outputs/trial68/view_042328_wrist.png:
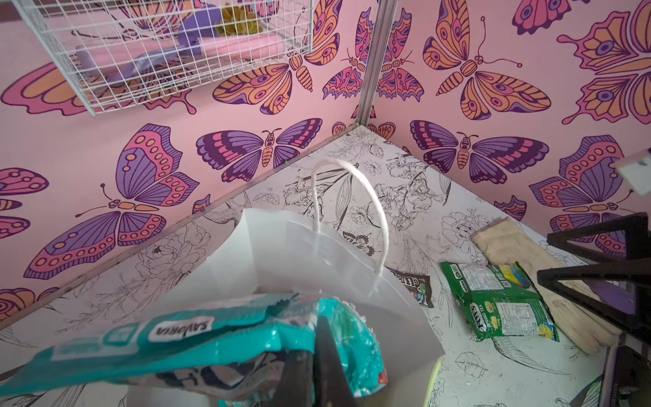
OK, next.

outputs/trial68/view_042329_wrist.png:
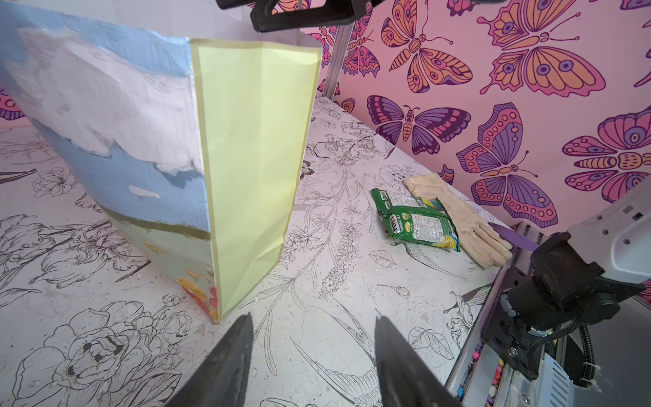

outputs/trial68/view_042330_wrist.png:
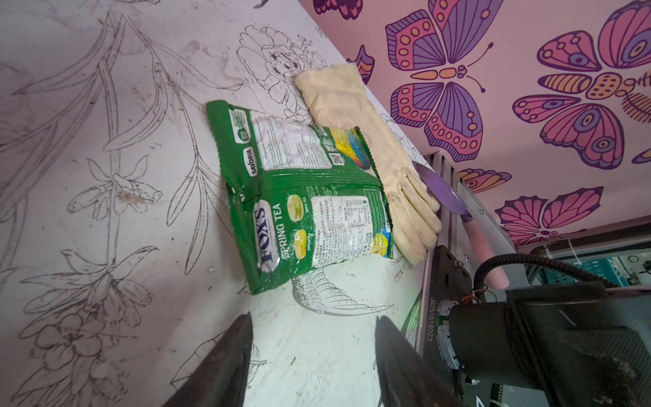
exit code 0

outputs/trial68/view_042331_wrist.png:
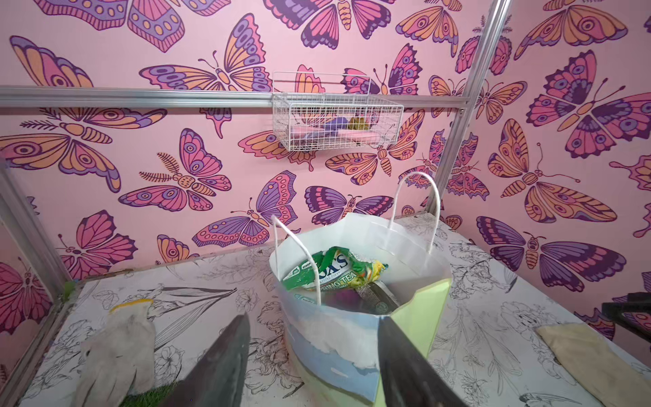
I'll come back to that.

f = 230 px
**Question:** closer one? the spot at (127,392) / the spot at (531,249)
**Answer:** The spot at (127,392).

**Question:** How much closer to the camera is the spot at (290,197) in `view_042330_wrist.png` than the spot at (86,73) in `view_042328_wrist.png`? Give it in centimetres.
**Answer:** 6.0 cm.

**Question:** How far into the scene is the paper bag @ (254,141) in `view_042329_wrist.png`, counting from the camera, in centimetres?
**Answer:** 16.5 cm.

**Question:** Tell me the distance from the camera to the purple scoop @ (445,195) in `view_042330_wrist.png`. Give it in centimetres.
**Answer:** 32.7 cm.

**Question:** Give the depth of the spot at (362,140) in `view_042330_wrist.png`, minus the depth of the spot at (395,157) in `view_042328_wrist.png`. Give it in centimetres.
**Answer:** -46.3 cm.

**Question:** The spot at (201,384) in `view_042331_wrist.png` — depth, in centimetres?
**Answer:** 6.1 cm.

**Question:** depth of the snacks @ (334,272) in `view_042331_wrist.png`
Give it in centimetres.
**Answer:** 33.8 cm.

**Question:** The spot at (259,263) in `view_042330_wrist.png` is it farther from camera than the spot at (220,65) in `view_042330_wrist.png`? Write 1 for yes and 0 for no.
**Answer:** 0

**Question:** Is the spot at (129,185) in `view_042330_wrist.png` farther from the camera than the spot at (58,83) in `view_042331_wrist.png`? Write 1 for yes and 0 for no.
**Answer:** 0

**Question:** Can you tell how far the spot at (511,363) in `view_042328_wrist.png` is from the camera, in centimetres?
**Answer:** 37.9 cm.

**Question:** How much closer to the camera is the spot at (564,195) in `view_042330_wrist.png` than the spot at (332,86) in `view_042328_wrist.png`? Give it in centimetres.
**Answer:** 26.3 cm.

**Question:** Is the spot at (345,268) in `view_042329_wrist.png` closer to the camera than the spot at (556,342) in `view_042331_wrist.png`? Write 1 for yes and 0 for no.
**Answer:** 1

